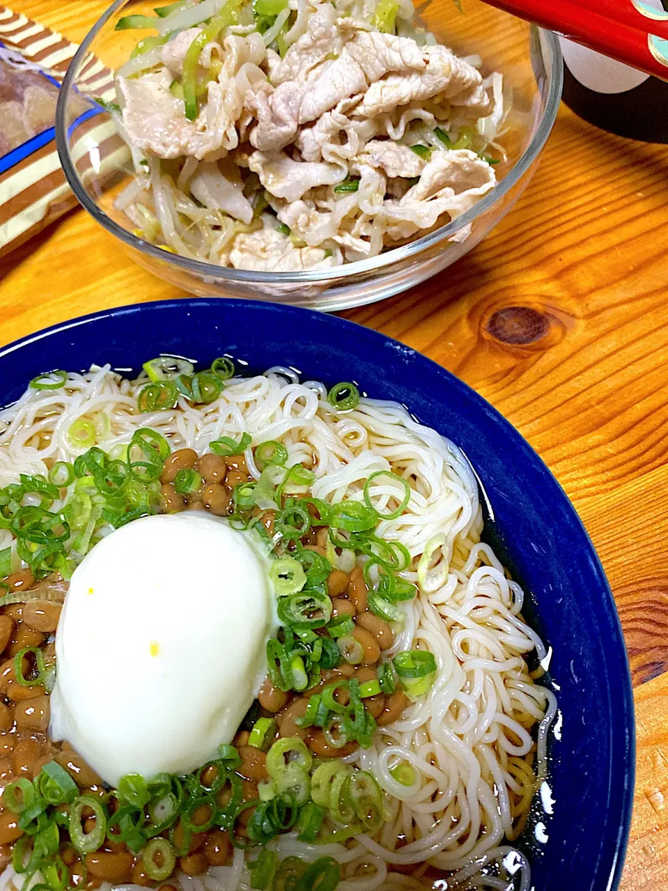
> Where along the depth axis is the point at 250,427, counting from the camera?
Looking through the camera, the point at 250,427 is about 24.8 cm away.
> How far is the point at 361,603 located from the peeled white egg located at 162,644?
The estimated distance from the peeled white egg located at 162,644 to the point at 361,603 is 4.5 cm.
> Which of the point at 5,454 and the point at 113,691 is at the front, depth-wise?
Of the point at 113,691 and the point at 5,454, the one nearer the lens is the point at 113,691.
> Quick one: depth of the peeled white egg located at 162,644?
In camera coordinates, the peeled white egg located at 162,644 has a depth of 19.8 cm.
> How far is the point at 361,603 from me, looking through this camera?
From the lens, the point at 361,603 is about 21.8 cm away.
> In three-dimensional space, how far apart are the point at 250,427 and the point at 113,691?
A straight line from the point at 250,427 to the point at 113,691 would be 7.7 cm long.
